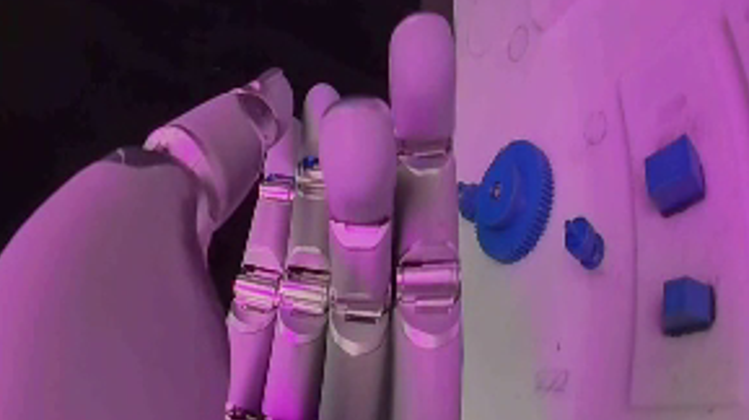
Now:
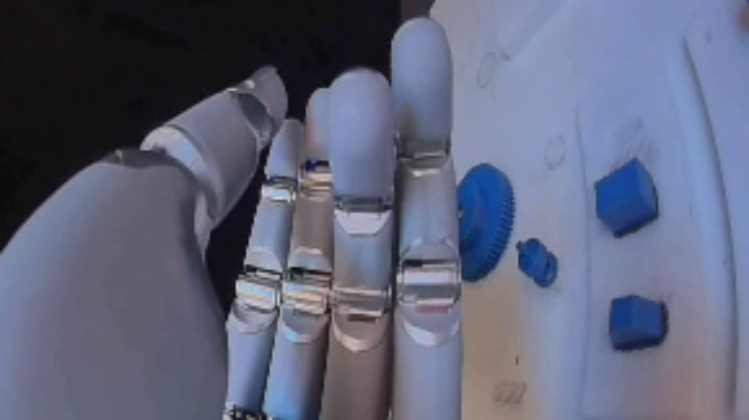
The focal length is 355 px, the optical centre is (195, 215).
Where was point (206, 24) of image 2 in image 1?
[218, 2]
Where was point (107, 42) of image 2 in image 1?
[118, 23]
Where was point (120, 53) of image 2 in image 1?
[131, 33]
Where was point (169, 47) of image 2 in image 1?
[181, 26]
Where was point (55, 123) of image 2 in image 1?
[66, 106]
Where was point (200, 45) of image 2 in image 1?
[213, 23]
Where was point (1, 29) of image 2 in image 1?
[9, 14]
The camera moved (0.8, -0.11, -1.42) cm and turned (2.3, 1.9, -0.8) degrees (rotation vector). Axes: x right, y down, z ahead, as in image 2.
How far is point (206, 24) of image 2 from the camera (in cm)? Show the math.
Match in image 1: (218, 2)
Lens distortion: too large to triangulate
Estimated depth ≈ 78.7 cm
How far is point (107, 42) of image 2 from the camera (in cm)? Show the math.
Match in image 1: (118, 23)
Lens distortion: too large to triangulate
Estimated depth ≈ 77.3 cm
